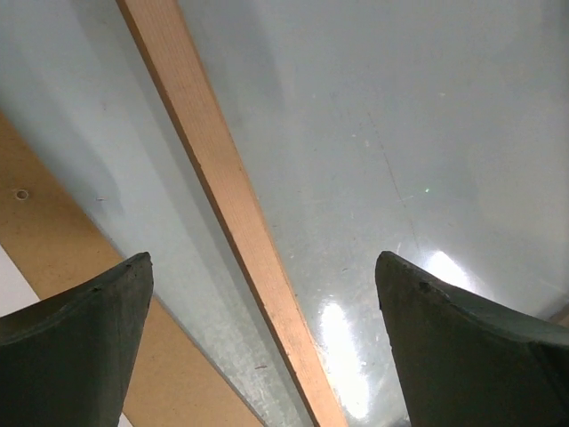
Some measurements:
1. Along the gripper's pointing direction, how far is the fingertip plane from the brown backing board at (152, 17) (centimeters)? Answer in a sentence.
Counting only the direction the gripper points, the brown backing board at (152, 17) is ahead of the jaw tips by 5.9 cm.
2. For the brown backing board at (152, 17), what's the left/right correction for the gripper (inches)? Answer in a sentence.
Lining my fingers up with the brown backing board at (152, 17) takes a sideways move of 1.5 in to the left.
